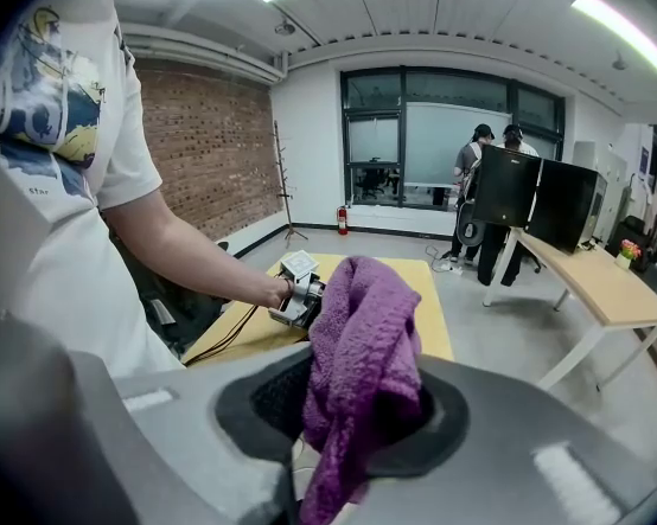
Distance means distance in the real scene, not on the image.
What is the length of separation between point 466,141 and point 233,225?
330.6cm

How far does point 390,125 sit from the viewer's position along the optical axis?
2.055m

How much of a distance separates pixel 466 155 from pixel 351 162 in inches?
64.16

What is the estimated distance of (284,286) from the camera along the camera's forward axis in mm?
361

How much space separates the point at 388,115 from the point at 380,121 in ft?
0.471

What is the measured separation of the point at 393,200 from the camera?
256.7cm

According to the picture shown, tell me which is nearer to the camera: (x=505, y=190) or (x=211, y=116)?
(x=505, y=190)

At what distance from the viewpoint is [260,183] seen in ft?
7.956

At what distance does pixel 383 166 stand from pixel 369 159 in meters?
0.239

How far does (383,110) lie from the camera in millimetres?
1961

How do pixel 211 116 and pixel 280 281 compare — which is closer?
pixel 280 281

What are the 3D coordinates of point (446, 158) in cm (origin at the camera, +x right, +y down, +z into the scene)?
(161.2, -145.9, 198.7)

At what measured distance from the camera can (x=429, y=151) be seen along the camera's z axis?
203.1 centimetres

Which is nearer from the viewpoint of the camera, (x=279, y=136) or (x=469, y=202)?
(x=469, y=202)

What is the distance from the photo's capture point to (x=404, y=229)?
2.466m

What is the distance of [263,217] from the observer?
2.622m

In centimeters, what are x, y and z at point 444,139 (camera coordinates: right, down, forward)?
(154.3, -169.2, 187.7)
